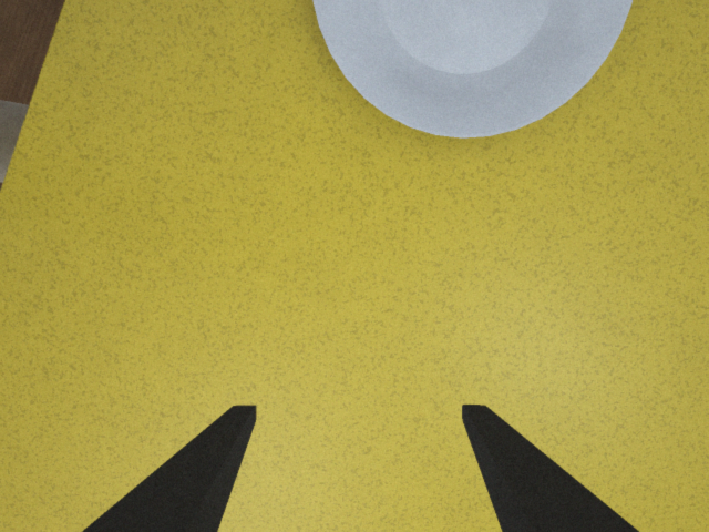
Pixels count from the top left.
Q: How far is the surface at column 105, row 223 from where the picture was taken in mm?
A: 387
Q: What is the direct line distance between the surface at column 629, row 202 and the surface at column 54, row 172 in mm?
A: 443
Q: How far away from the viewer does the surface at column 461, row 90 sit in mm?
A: 353
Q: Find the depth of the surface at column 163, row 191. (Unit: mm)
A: 381
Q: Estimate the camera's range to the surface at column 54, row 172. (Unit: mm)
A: 380
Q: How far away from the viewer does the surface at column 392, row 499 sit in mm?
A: 429
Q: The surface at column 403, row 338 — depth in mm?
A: 400
